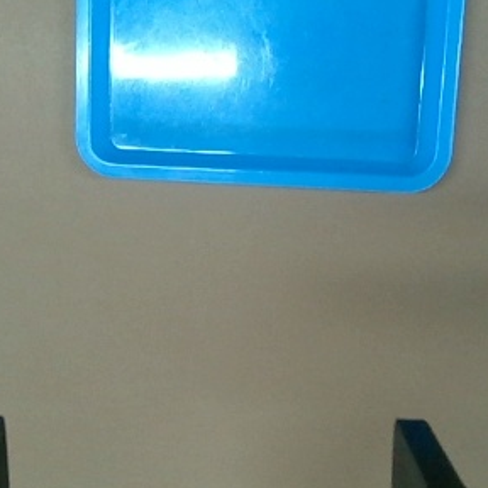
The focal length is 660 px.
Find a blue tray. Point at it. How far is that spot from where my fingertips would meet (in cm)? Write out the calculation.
Where the fingertips would meet: at (199, 455), depth ~ 16.4 cm
Blue tray: at (271, 14), depth ~ 58.8 cm
Ahead = object depth - fingertip depth = 58.8 - 16.4 = 42.4 cm
Right of the fingertips ~ 3.8 cm
Down from the fingertips ~ -23.5 cm
Total distance = sqrt(ahead**2 + right**2 + down**2) = sqrt(42.4**2 + 3.8**2 + (-23.5)**2) = 48.6 cm
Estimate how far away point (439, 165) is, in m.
0.566
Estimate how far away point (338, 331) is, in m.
0.627
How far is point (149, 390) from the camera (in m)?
0.650
